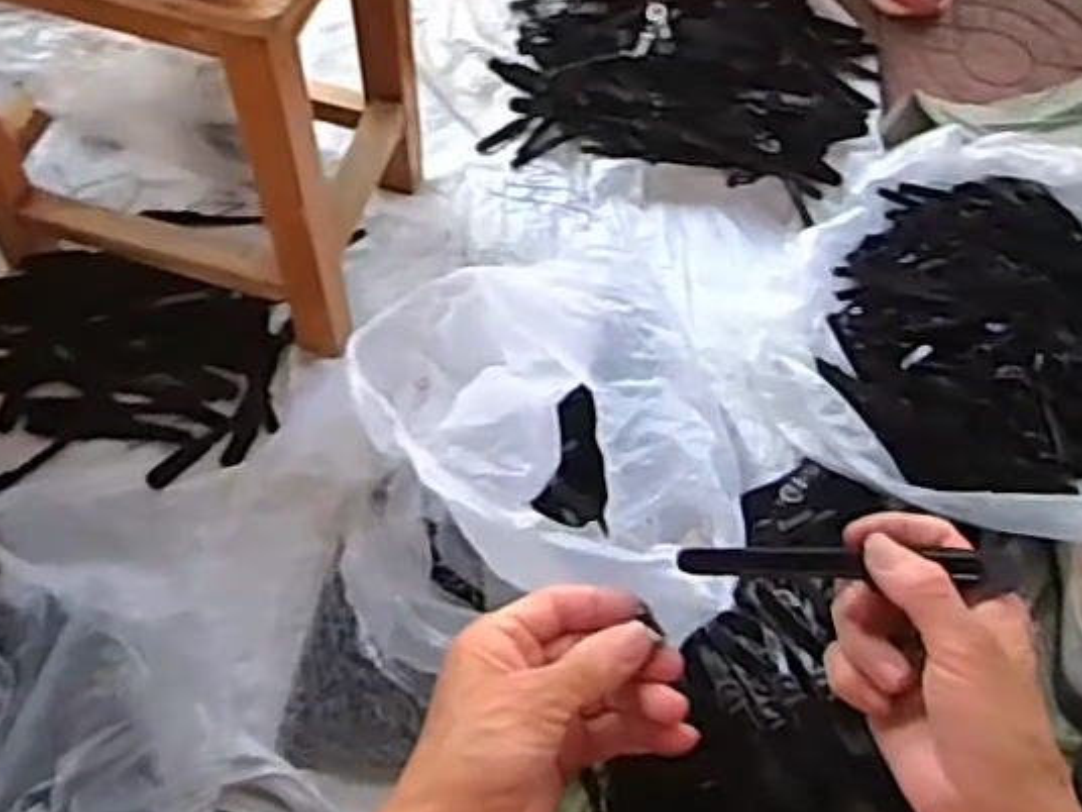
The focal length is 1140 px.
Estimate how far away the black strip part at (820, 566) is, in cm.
43.9
